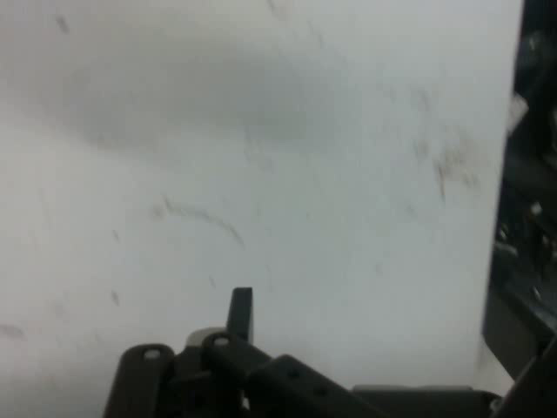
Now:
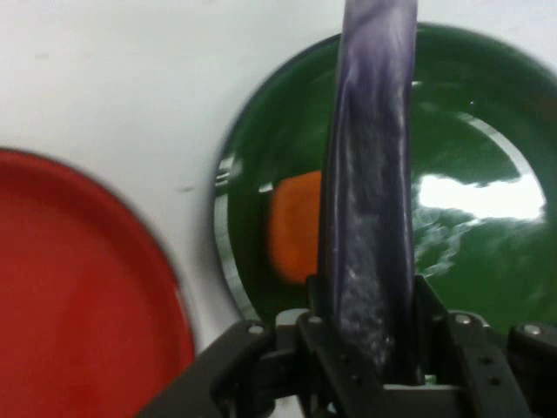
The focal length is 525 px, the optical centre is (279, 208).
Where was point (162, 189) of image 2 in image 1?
out of view
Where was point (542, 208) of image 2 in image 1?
out of view
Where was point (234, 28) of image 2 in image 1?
out of view
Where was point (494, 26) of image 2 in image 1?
out of view
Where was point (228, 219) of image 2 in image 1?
out of view
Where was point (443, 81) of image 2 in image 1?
out of view
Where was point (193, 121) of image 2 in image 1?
out of view
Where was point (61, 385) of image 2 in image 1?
out of view
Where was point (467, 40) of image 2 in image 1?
out of view
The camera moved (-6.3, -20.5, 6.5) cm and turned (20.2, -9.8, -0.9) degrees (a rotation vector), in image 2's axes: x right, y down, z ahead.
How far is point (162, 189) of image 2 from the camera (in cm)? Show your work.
In image 1: out of view, so can't triangulate
Depth ≈ 31.1 cm
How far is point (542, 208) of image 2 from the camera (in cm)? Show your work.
In image 1: out of view, so can't triangulate
Depth ≈ 30.1 cm
